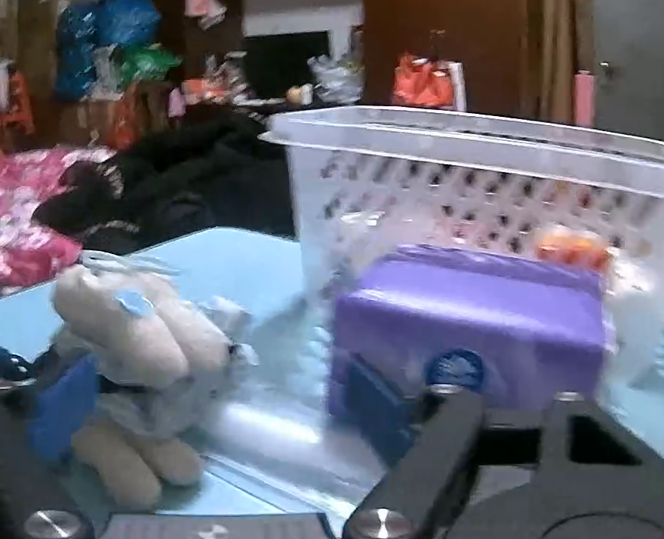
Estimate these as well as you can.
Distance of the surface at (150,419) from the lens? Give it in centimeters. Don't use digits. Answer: twenty-one centimetres
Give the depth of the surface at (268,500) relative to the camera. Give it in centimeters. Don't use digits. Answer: twenty-one centimetres
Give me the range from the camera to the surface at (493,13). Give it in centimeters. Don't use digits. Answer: two hundred twenty-three centimetres
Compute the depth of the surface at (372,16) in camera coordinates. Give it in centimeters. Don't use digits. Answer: two hundred fifty-one centimetres
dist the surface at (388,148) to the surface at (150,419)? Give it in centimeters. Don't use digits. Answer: nineteen centimetres
